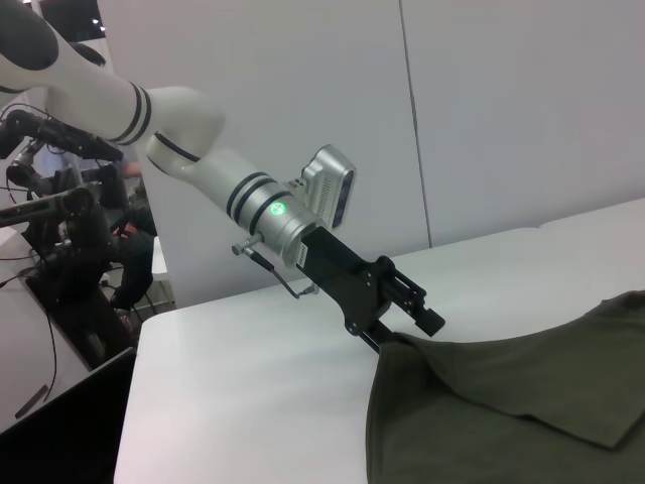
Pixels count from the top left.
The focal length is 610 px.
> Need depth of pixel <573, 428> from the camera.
48.1 centimeters.
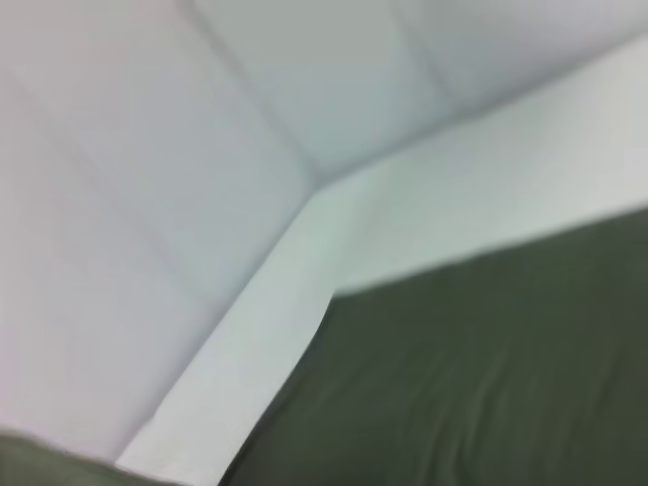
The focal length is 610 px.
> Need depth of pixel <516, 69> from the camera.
99.2 centimeters.
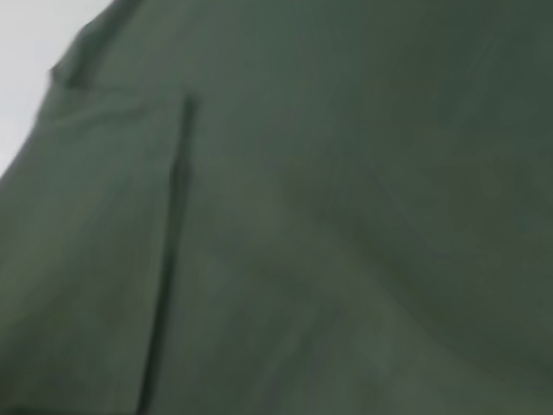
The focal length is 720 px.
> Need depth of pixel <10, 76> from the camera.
53.3 centimeters.
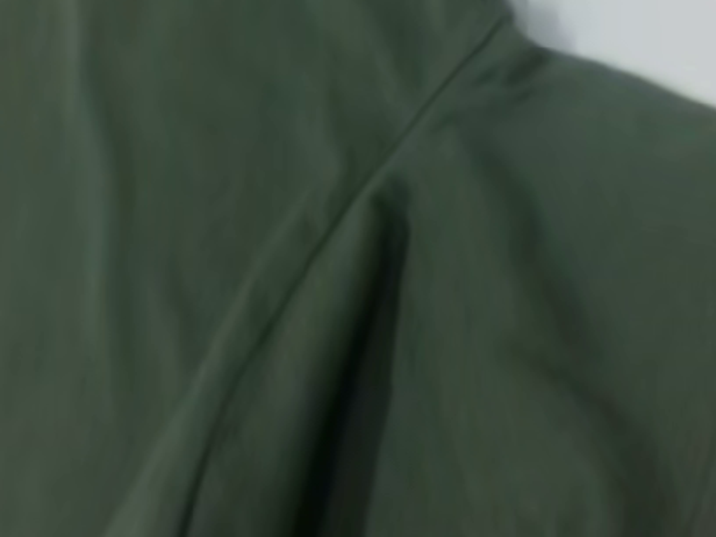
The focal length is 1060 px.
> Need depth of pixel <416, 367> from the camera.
25.6 centimeters.
